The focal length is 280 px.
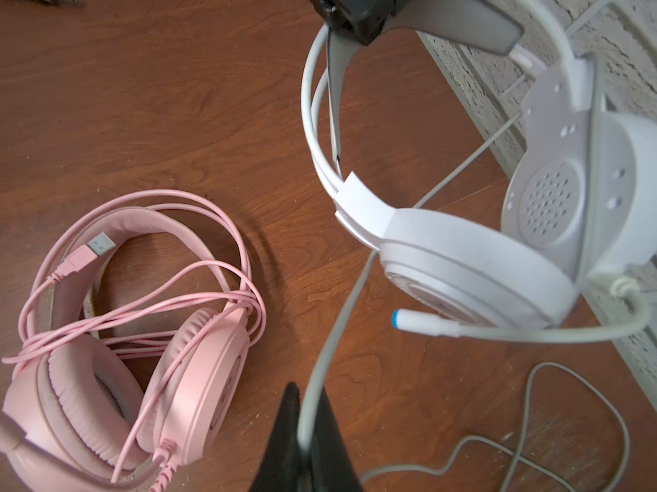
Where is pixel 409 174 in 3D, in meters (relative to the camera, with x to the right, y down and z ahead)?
(0.108, -0.092, 0.388)

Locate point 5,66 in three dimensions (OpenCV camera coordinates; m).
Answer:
(-0.381, -0.199, 0.285)

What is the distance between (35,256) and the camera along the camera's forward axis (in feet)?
0.809

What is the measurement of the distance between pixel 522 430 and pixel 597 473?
0.096 metres

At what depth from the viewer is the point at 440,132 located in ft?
1.393

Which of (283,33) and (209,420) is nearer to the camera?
(209,420)

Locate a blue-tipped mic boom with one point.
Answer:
[428,321]

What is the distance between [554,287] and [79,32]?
0.534 meters

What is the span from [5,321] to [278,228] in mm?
268

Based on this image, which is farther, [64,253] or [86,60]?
[86,60]

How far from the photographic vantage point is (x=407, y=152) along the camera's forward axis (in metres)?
0.398

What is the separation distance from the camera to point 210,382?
0.575 ft

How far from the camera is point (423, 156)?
404 millimetres

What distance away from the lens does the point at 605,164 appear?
0.151 m

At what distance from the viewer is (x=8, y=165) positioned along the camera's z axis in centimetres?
26.0

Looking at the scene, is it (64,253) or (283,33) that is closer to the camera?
(64,253)

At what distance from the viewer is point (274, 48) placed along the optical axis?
1.281 ft

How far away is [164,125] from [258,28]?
203 mm

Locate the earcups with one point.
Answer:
(458, 255)
